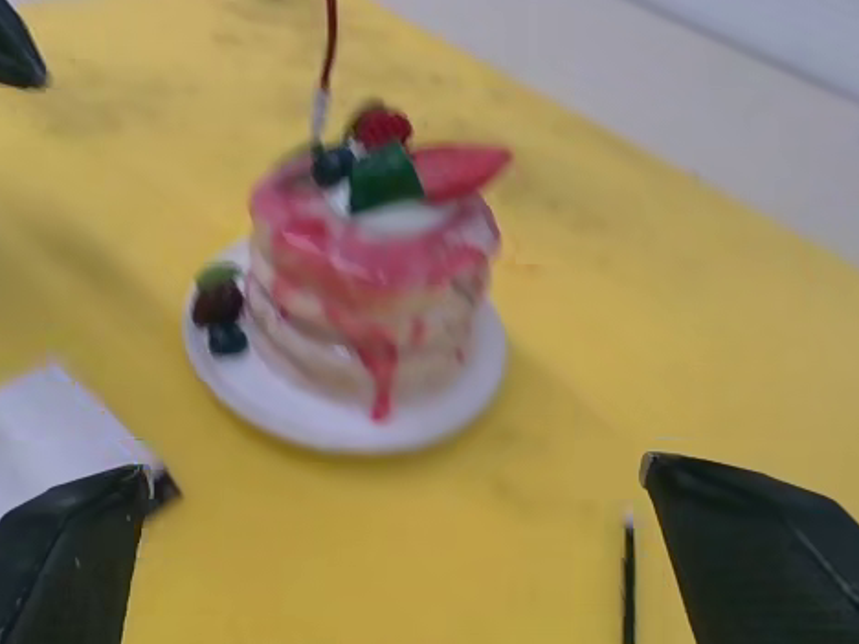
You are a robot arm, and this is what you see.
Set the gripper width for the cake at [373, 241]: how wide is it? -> 7.8 cm.
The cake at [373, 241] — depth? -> 21.3 cm.
